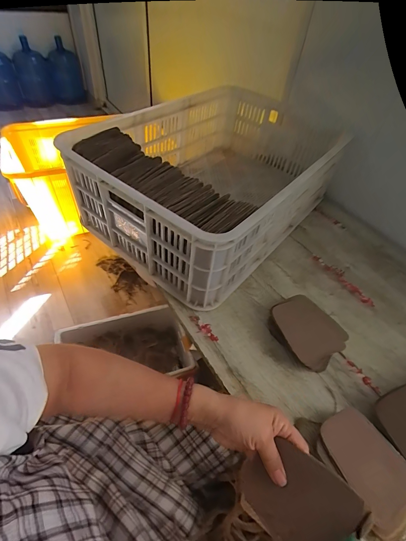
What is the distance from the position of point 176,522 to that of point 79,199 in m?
0.61

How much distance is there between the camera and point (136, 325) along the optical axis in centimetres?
104.2

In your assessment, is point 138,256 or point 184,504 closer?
point 184,504

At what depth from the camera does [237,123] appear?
100.0 cm

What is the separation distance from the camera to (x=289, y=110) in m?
0.91

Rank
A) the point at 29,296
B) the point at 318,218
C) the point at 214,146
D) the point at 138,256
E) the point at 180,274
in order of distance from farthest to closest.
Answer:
the point at 29,296, the point at 214,146, the point at 318,218, the point at 138,256, the point at 180,274

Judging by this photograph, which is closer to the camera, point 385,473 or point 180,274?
point 385,473

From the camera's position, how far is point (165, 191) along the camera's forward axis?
0.52m

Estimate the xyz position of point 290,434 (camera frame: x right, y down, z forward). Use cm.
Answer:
(10.3, 19.4, 33.4)

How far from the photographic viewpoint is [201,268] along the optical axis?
1.537 ft

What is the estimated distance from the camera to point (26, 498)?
0.18 meters

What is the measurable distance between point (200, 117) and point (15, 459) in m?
0.94

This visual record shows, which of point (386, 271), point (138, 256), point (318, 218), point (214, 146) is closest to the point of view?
point (138, 256)

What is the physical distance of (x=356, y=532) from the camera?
255 mm

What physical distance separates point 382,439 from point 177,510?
296mm

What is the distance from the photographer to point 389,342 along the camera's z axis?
0.55 m

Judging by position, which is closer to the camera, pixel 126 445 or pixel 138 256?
pixel 126 445

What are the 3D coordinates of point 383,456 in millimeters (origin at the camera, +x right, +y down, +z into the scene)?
(239, 246, 372)

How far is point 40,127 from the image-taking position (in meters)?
1.69

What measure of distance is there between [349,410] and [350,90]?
2.581ft

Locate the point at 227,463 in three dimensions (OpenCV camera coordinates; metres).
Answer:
(0.036, 0.287, 0.420)

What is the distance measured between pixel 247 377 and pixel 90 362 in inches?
10.29

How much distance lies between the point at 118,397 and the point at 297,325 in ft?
1.04
